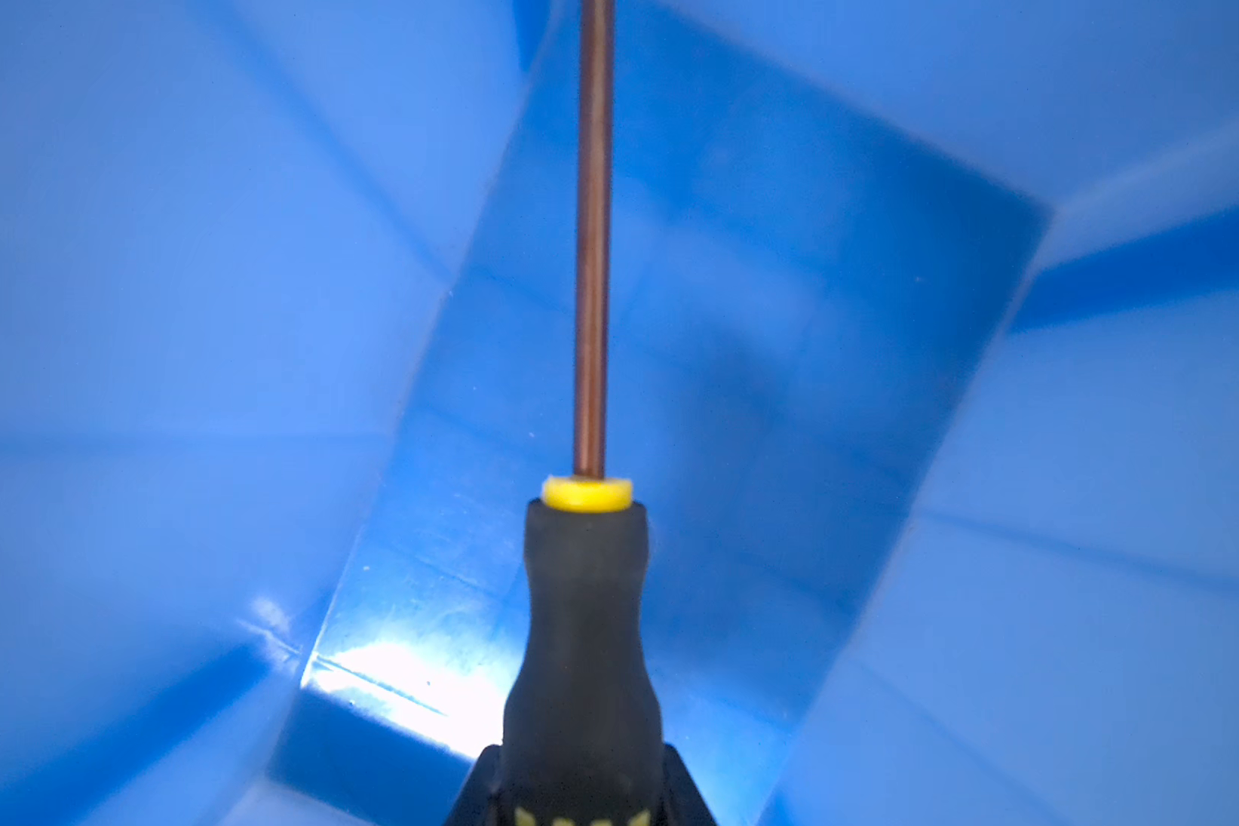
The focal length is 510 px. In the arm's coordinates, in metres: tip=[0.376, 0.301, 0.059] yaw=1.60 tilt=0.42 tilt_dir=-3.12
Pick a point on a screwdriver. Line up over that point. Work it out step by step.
Screwdriver: at (582, 753)
Going straight down, the gripper lands at: (583, 753)
Error right in the image ≈ -0.001 m
Error up in the image ≈ 0.014 m
Image right, in the arm's axes = (cos(yaw), sin(yaw)) = (cos(1.60), sin(1.60)) = (-0.029, 1.000)
Image up, in the arm's axes = (-sin(yaw), cos(yaw)) = (-1.000, -0.029)
Move = error right × image right + error up × image up = -0.001 × (-0.029, 1.000) + 0.014 × (-1.000, -0.029) = (-0.014, -0.001) m
New position = tip + move = (0.376, 0.301) + (-0.014, -0.001) = (0.362, 0.300) m
Distance to move = √((-0.014)² + (-0.001)²) = 0.014 m
Lined up already (within 0.02 m)? 0.014 < 0.02, so yes
